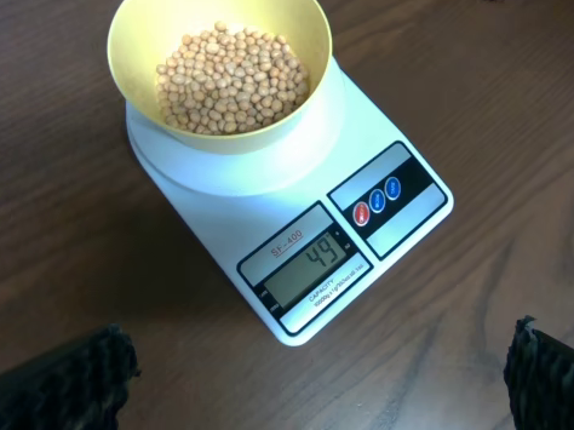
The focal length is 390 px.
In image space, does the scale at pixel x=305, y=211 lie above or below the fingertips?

above

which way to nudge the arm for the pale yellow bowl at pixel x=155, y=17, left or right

left

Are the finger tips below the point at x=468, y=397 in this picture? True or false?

false

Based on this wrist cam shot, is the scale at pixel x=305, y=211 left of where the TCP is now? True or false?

true

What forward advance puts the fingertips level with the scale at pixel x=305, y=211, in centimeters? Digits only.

15.5

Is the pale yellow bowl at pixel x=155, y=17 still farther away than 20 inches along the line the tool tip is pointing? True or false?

false

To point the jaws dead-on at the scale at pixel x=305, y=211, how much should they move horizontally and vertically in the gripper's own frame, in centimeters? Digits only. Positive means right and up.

(-1.1, -3.8)

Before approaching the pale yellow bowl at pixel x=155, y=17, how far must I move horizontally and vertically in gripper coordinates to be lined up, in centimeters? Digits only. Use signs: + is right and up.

(-9.9, 7.4)

